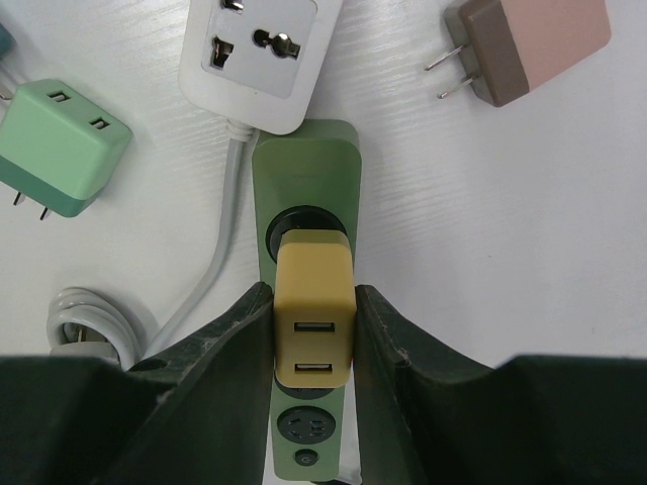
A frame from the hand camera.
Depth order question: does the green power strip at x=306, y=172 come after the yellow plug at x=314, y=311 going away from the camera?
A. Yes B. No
A

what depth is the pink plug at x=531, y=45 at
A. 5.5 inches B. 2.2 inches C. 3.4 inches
A

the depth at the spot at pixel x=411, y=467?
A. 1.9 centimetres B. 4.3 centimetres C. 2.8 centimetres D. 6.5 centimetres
D

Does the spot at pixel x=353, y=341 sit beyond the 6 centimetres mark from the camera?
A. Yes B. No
A

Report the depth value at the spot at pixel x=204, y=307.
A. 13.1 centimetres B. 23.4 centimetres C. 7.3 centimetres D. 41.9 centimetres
B

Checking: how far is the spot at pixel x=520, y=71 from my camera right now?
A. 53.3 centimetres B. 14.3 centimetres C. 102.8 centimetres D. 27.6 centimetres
B

